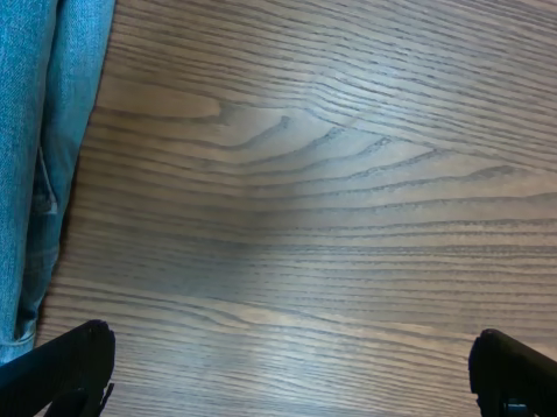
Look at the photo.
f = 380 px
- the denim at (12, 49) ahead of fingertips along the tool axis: 9.3 cm.
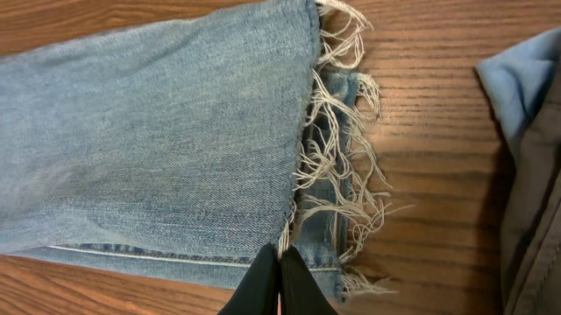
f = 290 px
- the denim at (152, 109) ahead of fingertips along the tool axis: 10.9 cm.
